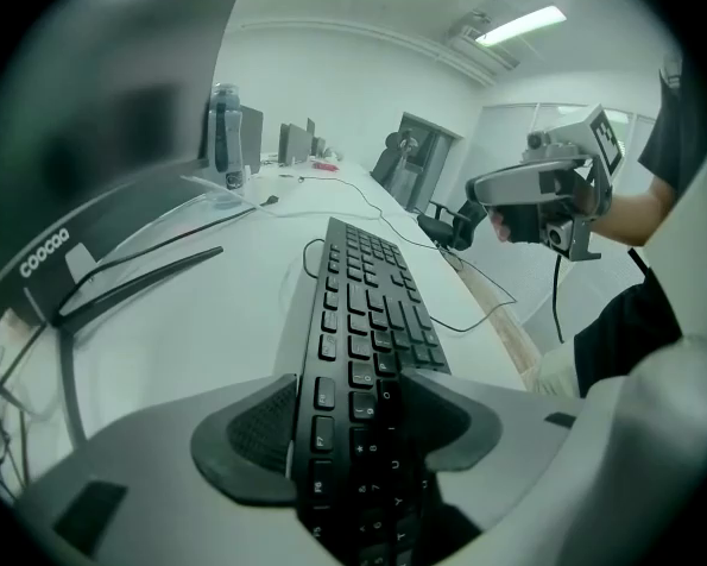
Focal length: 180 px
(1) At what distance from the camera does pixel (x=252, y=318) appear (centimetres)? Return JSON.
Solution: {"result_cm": 18.2}
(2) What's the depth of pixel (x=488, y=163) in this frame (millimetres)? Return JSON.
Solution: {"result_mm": 2246}
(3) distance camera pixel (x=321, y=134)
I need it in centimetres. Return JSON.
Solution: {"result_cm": 241.0}
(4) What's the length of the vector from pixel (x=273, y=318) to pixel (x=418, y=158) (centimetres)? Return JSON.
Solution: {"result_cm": 422.0}
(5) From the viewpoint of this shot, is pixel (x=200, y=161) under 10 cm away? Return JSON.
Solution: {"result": false}
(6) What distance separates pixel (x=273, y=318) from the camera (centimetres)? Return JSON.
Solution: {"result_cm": 19.0}
